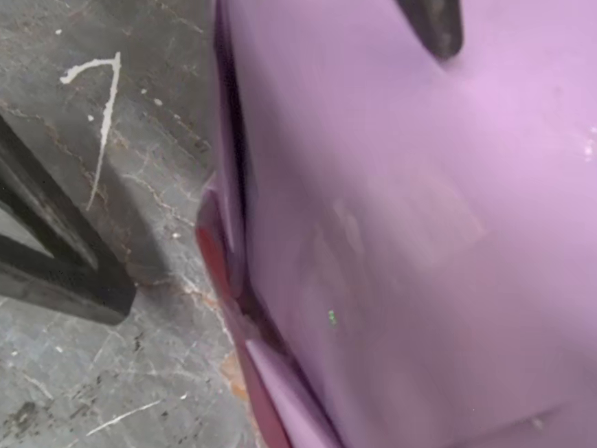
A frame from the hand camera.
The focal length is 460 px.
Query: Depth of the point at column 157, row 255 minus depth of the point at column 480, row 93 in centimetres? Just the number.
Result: 5.4
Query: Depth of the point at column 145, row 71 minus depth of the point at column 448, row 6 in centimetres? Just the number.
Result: 10.0
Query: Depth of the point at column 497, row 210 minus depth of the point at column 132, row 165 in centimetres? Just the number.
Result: -8.9
